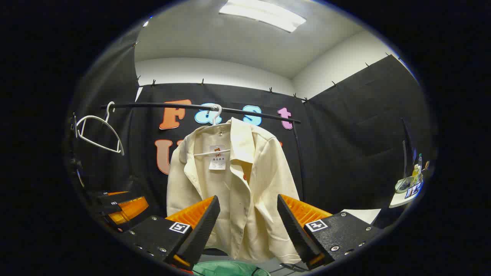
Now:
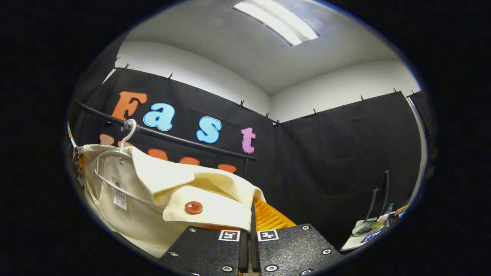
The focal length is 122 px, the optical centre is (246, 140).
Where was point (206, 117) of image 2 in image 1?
[247, 106]
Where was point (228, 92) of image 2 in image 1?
[255, 83]
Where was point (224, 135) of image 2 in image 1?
[265, 117]
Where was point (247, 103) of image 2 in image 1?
[275, 88]
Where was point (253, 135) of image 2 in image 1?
[288, 114]
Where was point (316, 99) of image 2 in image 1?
[331, 73]
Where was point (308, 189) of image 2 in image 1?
[348, 152]
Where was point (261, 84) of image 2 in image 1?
[278, 70]
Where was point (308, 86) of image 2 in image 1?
[320, 61]
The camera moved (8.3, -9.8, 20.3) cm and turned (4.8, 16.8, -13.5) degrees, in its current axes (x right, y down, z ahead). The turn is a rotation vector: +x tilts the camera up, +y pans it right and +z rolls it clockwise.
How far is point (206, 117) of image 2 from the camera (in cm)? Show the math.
Same point in image 1: (247, 106)
Lens distortion: too large to triangulate
Estimated depth ≈ 100.0 cm
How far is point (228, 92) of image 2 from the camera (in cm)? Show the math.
Same point in image 1: (255, 83)
Lens distortion: too large to triangulate
Estimated depth ≈ 237.2 cm
